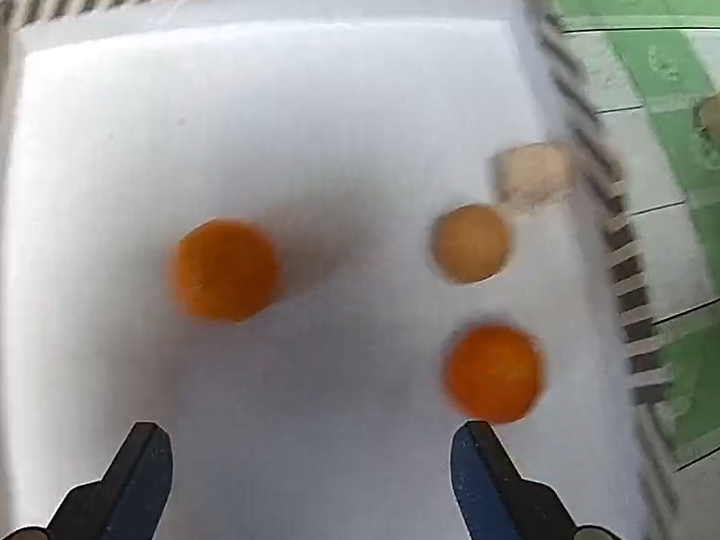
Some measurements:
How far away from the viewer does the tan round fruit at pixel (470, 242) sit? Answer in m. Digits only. 0.174
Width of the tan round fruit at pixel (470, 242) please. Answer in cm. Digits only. 2.9
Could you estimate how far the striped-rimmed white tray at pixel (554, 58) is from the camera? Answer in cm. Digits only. 19.2
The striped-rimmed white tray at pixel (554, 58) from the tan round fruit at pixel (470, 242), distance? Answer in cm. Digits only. 9.1
